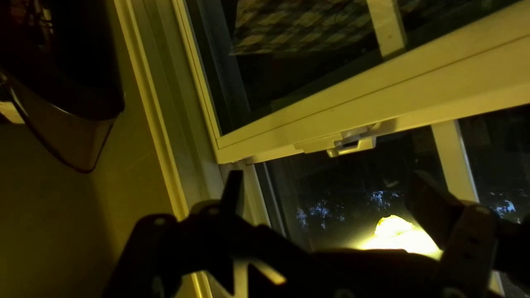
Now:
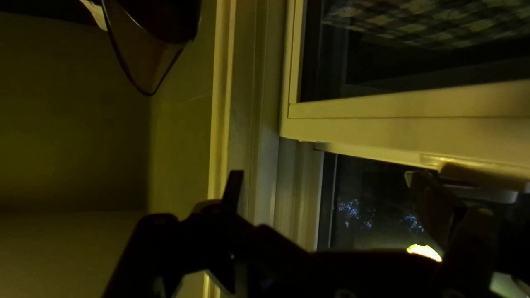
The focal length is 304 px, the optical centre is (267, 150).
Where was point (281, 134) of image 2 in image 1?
[218, 162]
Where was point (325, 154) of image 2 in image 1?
[255, 165]
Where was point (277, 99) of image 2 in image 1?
[207, 138]
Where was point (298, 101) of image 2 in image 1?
[221, 134]
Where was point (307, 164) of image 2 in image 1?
[246, 178]
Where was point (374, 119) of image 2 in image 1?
[267, 132]
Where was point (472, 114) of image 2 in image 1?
[306, 114]
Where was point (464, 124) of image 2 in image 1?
[305, 120]
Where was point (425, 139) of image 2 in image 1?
[293, 134]
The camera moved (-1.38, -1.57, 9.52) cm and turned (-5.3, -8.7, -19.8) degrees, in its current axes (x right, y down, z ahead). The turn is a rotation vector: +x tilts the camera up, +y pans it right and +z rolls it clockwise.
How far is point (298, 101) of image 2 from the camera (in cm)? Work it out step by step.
In image 1: (221, 134)
Lens distortion: small
Without the rotation = (221, 134) rotated by (5.3, 8.7, 19.8) degrees = (279, 100)
Shift in x = 279 − 298 = -19 px
Pixels from centre = 279 − 267 = 12 px
Depth = (focal length × move right − pixels from centre × move ahead) / shift = (304 × (-1.38) − 12 × 9.52) / (-19) = (-419.52 − 114.24) / (-19) = -533.76 / (-19) = 28.1 cm
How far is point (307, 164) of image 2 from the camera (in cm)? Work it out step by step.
In image 1: (246, 178)
Lens distortion: small
Without the rotation = (246, 178) rotated by (5.3, 8.7, 19.8) degrees = (288, 149)
Shift in x = 288 − 307 = -19 px
Pixels from centre = 288 − 267 = 21 px
Depth = (focal length × move right − pixels from centre × move ahead) / shift = (304 × (-1.38) − 21 × 9.52) / (-19) = (-419.52 − 199.92) / (-19) = -619.44 / (-19) = 32.6 cm
